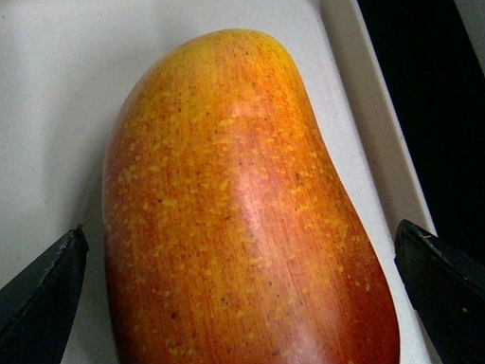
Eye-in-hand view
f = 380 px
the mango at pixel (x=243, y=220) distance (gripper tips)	3.2 cm.
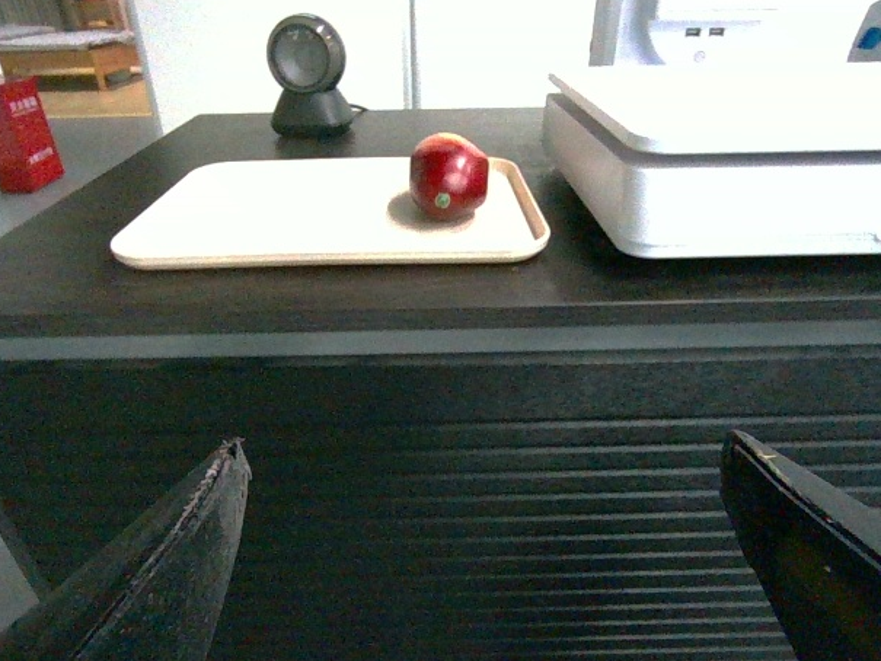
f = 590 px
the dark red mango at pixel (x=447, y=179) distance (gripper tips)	34.6 cm.
